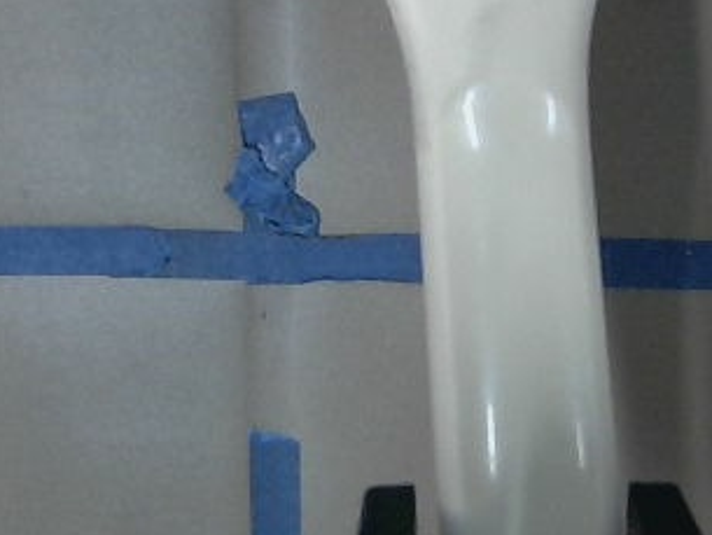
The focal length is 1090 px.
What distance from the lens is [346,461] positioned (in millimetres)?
220

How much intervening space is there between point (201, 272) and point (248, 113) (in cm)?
3.2

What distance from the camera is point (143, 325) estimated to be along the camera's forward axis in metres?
0.214

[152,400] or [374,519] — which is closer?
[374,519]

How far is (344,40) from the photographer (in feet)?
0.628

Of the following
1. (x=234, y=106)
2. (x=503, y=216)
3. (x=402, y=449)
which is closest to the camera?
(x=503, y=216)

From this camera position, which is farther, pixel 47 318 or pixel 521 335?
pixel 47 318

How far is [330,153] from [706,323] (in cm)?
7.8

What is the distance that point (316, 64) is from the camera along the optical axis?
0.634 feet

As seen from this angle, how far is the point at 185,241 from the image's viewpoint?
20.7 centimetres

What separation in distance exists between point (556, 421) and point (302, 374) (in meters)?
0.084

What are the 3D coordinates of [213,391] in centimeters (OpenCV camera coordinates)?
(-2.7, 2.4, 21.7)

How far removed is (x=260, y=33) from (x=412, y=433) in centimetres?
8.3

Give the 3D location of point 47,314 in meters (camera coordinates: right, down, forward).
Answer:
(-0.059, 0.009, 0.215)

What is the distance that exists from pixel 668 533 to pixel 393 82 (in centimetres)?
9.1

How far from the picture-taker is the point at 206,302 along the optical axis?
211 mm

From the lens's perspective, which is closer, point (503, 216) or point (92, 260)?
point (503, 216)

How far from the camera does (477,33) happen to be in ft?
0.435

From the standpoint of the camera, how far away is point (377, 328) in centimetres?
20.9

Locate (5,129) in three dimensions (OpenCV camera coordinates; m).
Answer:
(-0.064, -0.025, 0.203)

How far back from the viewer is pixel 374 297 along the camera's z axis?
0.207 metres

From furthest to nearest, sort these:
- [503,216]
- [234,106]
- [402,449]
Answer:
[402,449] → [234,106] → [503,216]
